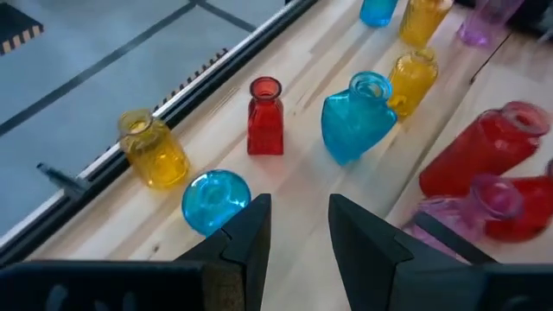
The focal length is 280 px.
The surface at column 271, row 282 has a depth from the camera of 32cm.
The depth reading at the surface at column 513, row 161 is 23cm.
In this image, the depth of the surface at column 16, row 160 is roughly 133cm.
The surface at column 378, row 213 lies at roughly 36cm from the camera.
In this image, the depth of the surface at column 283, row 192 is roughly 37cm.
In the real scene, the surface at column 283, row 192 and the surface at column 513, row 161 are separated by 24cm, point to point.
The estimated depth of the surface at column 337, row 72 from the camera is 49cm.
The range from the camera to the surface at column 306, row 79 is 48cm.
